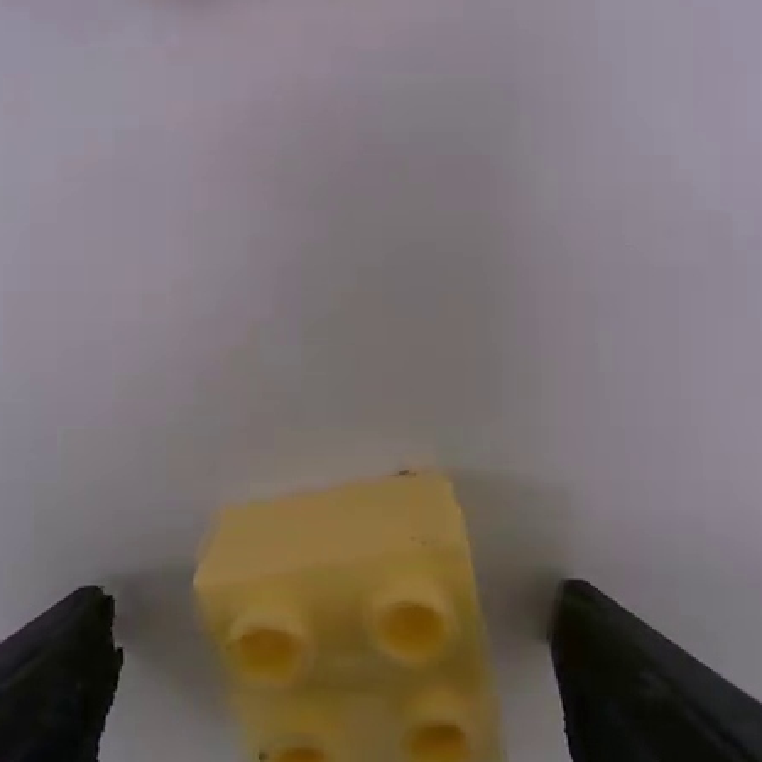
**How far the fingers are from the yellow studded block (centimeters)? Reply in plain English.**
Distance from the fingertips to the yellow studded block: 2.3 centimetres.

